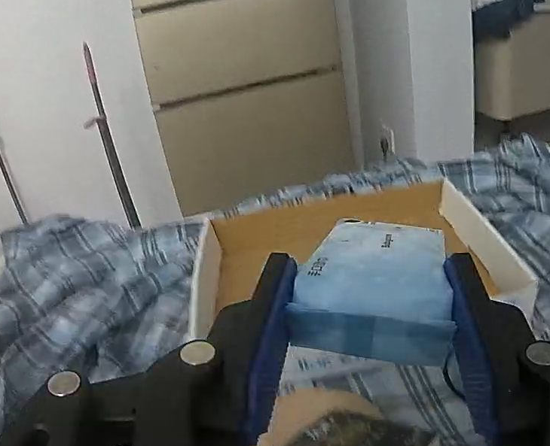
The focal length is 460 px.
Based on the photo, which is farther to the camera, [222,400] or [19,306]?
[19,306]

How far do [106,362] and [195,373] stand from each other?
28.9 centimetres

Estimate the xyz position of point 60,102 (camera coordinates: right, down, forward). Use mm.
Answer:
(-802, -397, 1530)

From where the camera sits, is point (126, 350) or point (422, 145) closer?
point (126, 350)

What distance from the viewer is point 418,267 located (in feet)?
0.399

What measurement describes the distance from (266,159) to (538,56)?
3.394 feet

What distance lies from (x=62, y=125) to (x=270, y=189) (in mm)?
858

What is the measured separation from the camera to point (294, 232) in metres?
0.456

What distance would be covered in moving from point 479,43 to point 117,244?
1387mm

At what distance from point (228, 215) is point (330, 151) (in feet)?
2.731

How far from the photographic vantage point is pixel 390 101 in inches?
60.41

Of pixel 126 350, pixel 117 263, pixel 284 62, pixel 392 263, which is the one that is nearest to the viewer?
pixel 392 263

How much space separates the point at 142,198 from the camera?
176.9 centimetres

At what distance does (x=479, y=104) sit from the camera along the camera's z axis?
5.029ft

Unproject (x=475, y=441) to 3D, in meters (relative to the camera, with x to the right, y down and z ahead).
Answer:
(0.109, 0.135, 0.234)

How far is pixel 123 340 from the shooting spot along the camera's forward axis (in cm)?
36.9

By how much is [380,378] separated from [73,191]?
1650mm

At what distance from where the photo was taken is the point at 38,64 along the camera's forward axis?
144.8 centimetres

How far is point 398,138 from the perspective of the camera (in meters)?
1.566

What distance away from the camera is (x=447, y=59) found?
133.1 centimetres

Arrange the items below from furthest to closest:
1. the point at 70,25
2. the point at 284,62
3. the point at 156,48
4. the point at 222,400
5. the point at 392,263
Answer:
the point at 70,25
the point at 284,62
the point at 156,48
the point at 392,263
the point at 222,400

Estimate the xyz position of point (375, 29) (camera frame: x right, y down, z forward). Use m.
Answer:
(0.337, -0.669, 1.478)

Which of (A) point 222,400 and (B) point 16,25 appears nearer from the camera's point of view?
(A) point 222,400
